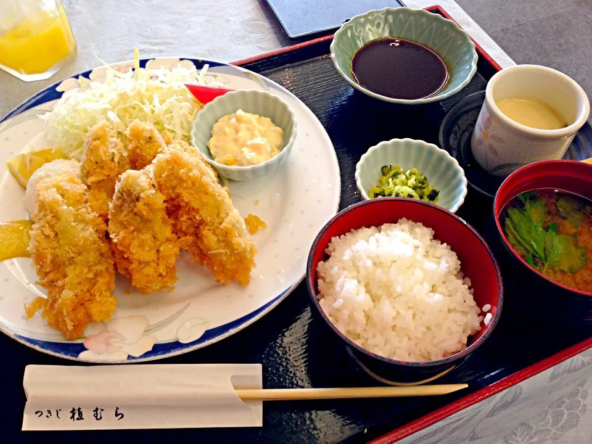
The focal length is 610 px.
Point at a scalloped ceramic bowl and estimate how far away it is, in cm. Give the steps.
Location: (408, 31)
Edges: (334, 36), (477, 57)
Apparent size = √((477 − 334)² + (57 − 36)²) = 145 px
Actual size ≈ 10.7 cm
Depth = focal length × actual size / apparent size = 610 × 10.7 / 145 = 45.0 cm
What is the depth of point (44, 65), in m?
0.513
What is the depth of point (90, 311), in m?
0.333
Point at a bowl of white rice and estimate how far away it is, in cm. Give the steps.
Location: (405, 288)
Edges: (322, 230), (485, 340)
Apparent size = √((485 − 322)² + (340 − 230)²) = 197 px
Actual size ≈ 10.2 cm
Depth = focal length × actual size / apparent size = 610 × 10.2 / 197 = 31.6 cm
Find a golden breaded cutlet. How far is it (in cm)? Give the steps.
Location: (71, 258)
Edges: (61, 174), (81, 335)
Apparent size = √((81 − 61)² + (335 − 174)²) = 162 px
Actual size ≈ 8.9 cm
Depth = focal length × actual size / apparent size = 610 × 8.9 / 162 = 33.5 cm
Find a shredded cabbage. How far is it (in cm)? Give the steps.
Location: (126, 105)
Edges: (44, 126), (221, 83)
Apparent size = √((221 − 44)² + (126 − 83)²) = 182 px
Actual size ≈ 12.7 cm
Depth = focal length × actual size / apparent size = 610 × 12.7 / 182 = 42.6 cm
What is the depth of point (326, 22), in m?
0.520
